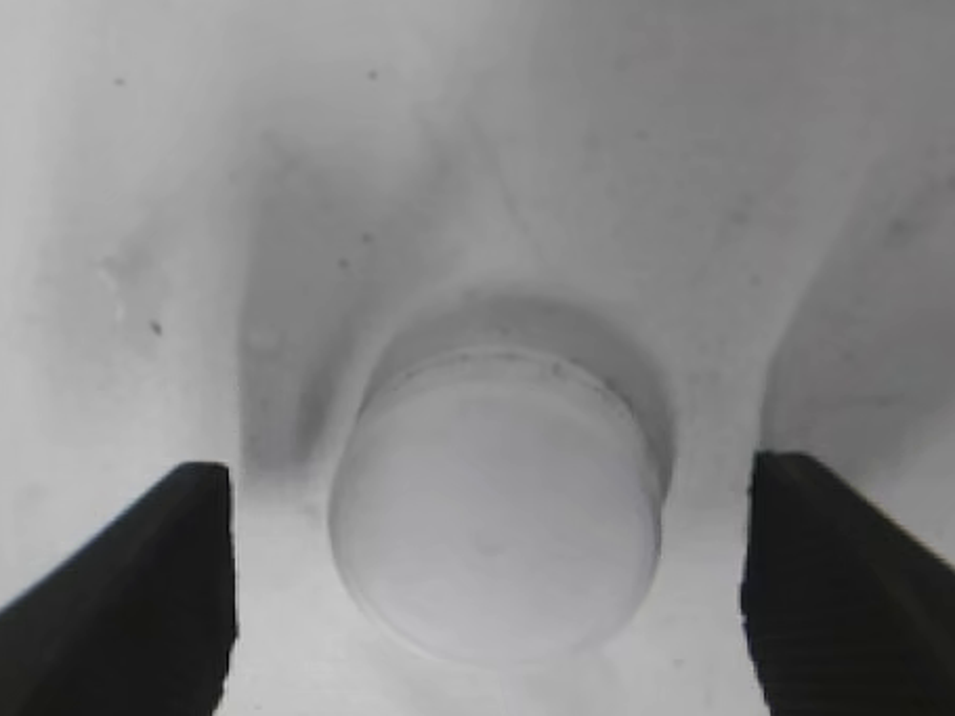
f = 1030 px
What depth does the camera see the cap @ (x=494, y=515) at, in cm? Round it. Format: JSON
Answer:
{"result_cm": 12}
